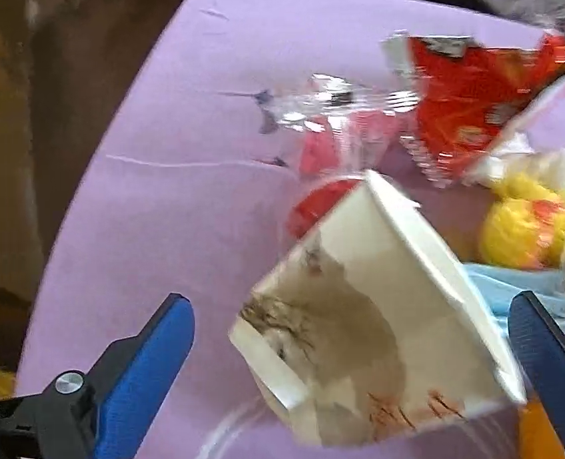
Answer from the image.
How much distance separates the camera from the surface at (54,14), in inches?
44.4

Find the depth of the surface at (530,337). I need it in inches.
3.5

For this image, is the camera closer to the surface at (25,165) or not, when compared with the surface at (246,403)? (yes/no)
no

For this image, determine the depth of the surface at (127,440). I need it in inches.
2.9

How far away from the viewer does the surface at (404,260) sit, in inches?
4.3

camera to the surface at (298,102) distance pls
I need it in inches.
6.0

